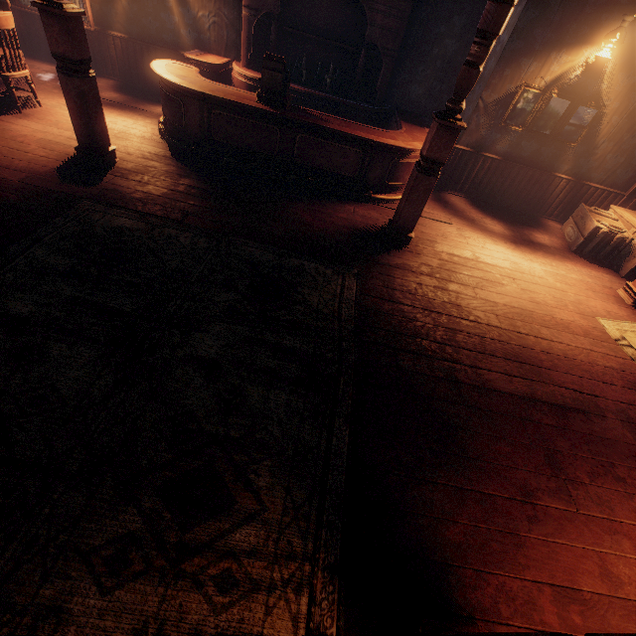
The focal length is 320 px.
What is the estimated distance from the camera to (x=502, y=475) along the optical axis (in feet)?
8.36

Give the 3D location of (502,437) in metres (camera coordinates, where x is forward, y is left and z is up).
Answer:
(2.79, -1.62, -1.05)

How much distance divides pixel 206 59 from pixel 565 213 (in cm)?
808

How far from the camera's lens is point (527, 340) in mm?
3830

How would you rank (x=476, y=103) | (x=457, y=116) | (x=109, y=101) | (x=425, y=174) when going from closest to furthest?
(x=457, y=116) → (x=425, y=174) → (x=476, y=103) → (x=109, y=101)

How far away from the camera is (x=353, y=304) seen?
3.58 metres

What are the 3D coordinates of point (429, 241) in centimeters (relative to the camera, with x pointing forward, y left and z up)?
(505, -178, 121)

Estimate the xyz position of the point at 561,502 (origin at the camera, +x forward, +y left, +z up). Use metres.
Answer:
(2.50, -1.92, -1.45)

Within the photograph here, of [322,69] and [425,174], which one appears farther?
[322,69]

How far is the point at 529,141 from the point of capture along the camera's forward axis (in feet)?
19.8

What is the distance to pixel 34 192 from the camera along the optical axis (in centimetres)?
379

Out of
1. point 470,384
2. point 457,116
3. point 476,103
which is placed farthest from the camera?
point 476,103

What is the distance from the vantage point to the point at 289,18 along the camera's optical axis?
616 cm

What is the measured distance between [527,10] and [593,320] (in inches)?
189

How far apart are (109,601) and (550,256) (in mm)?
7000

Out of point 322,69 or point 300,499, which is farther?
point 322,69

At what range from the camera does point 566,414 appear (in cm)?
314

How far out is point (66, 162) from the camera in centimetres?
439

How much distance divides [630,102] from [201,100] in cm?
720

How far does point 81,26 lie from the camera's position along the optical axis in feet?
11.9

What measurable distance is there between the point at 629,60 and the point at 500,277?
4235 millimetres

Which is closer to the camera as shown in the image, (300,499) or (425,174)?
(300,499)

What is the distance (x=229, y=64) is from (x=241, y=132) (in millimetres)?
3075
